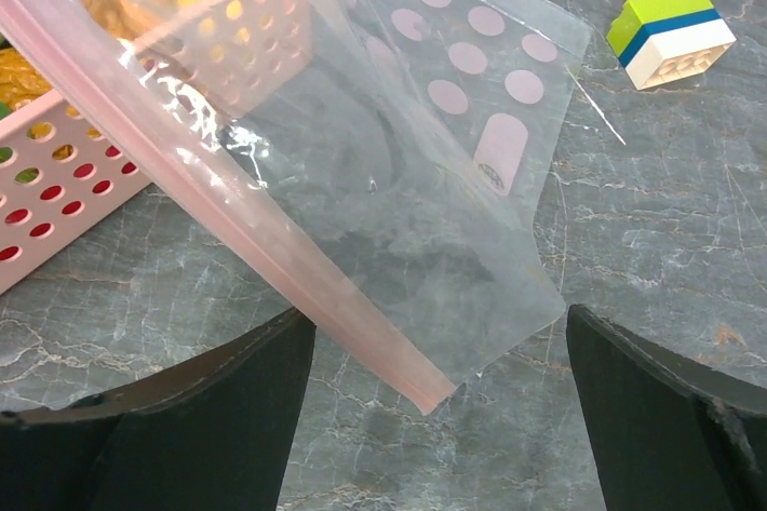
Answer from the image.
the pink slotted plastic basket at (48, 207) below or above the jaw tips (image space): above
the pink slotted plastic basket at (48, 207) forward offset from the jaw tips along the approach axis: 57 mm
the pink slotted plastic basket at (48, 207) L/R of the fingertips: left
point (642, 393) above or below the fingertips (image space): below
